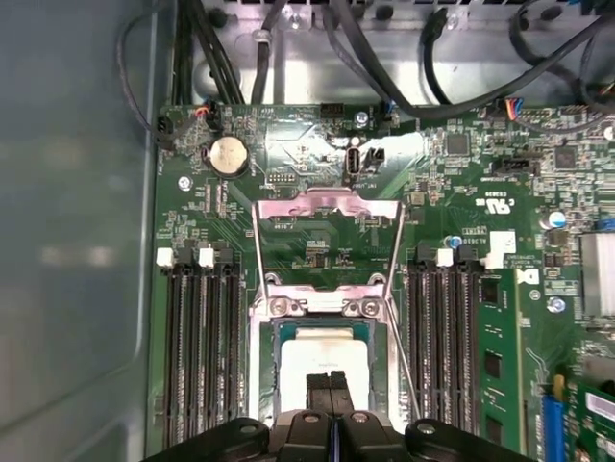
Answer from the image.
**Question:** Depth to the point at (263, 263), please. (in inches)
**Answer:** I'd say 7.6 inches.

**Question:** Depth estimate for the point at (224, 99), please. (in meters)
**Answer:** It's roughly 0.219 meters from the lens.

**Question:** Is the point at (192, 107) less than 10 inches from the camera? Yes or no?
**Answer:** yes

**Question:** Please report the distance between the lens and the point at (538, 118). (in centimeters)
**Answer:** It's 20.6 centimeters away.

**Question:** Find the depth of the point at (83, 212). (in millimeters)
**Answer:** Approximately 144 millimeters.

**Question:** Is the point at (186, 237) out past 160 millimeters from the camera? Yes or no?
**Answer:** yes

